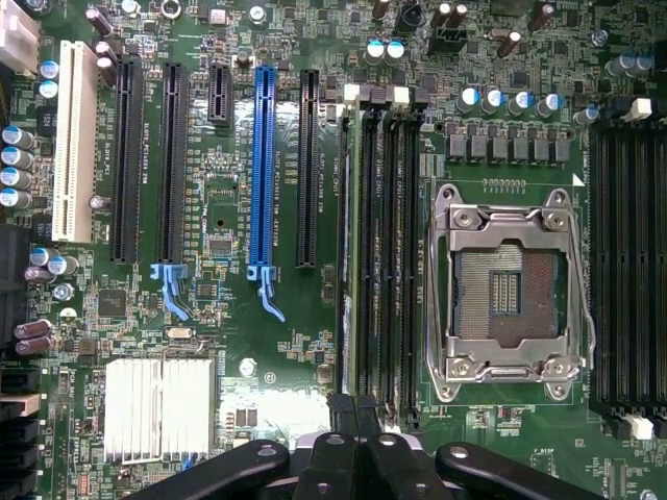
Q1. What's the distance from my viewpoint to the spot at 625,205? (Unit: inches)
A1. 8.0 inches.

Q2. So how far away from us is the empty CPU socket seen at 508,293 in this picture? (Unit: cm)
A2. 19.7 centimeters.

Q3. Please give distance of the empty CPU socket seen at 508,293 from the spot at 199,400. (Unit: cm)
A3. 15.1 centimeters.

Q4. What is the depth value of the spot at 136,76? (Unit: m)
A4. 0.185 meters.

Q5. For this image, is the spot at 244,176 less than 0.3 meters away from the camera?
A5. Yes.

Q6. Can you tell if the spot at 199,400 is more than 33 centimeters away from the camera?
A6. No.

